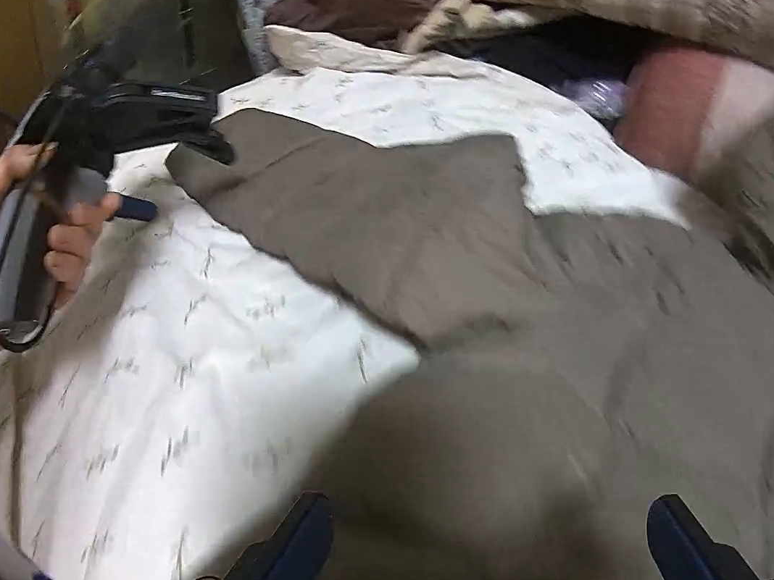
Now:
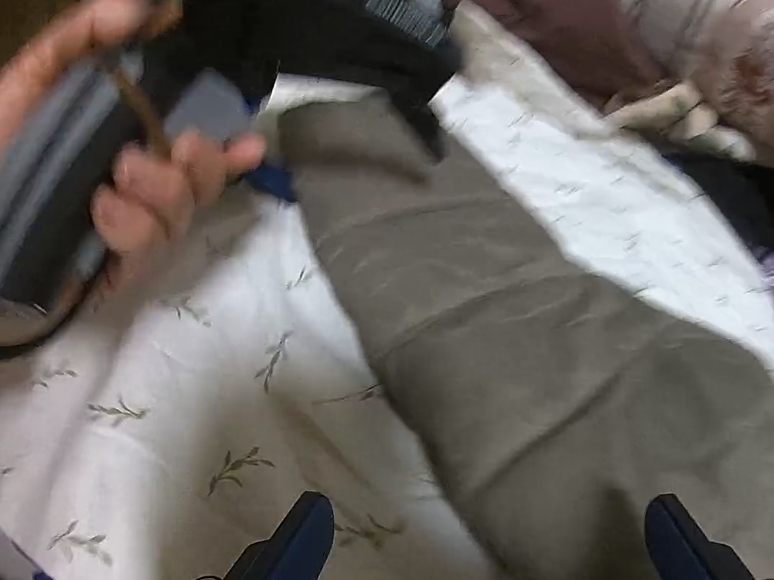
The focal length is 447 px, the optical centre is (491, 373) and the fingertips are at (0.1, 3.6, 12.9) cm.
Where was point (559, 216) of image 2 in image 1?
[379, 127]
